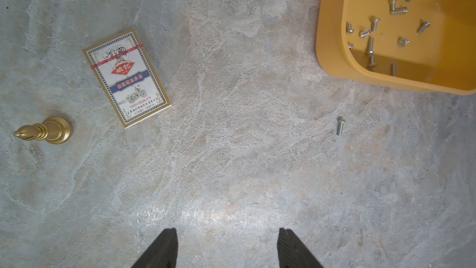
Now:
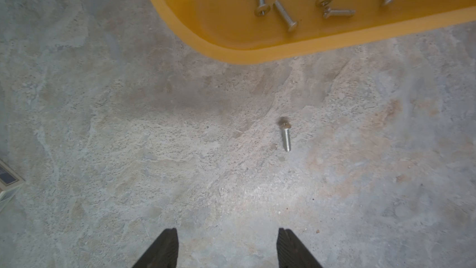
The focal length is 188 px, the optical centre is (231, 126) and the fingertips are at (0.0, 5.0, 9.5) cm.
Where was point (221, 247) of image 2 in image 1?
[286, 192]
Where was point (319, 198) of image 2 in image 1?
[347, 171]
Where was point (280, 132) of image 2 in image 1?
[337, 124]
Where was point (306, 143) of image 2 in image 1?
[347, 135]
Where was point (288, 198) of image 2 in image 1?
[331, 166]
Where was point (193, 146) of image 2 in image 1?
[291, 117]
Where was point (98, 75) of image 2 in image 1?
[253, 56]
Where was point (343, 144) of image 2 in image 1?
[363, 141]
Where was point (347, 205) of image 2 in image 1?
[359, 179]
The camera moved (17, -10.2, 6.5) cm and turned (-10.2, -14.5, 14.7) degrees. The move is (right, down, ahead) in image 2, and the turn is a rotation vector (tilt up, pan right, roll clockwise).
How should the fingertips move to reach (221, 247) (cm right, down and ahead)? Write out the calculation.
In image 1: (286, 192)
Lens distortion: small
With the camera's turn undone = (286, 192) rotated by (10.2, 14.5, -14.7) degrees = (352, 139)
Disparity in x = 352 - 221 = 131 px
Pixels from centre = 352 - 231 = 121 px
Depth = (focal length * move right - pixels from centre * move ahead) / disparity = (188 * 17 - 121 * 6.5) / 131 = (3196 - 786.5) / 131 = 2409.5 / 131 = 18.4 cm
Right of the camera ≈ -0.9 cm
Down from the camera ≈ 11.1 cm
From the fingertips = (right, down, depth) - fingertips = (-0.9, 11.1, 18.4) - (0.0, 5.0, 9.5) = (-0.9, 6.1, 8.9) cm
Between the fingers? no
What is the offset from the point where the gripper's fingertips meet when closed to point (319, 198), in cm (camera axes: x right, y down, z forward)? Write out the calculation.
In image 1: (347, 171)
Lens distortion: small
With the camera's turn undone = (347, 171) rotated by (10.2, 14.5, -14.7) degrees = (429, 99)
Disparity in x = 429 - 319 = 110 px
Pixels from centre = 429 - 231 = 198 px
Depth = (focal length * move right - pixels from centre * move ahead) / disparity = (188 * 17 - 198 * 6.5) / 110 = (3196 - 1287) / 110 = 1909 / 110 = 17.4 cm
Right of the camera ≈ 8.2 cm
Down from the camera ≈ 6.3 cm
From the fingertips = (right, down, depth) - fingertips = (8.2, 6.3, 17.4) - (0.0, 5.0, 9.5) = (8.2, 1.3, 7.9) cm
Between the fingers? no
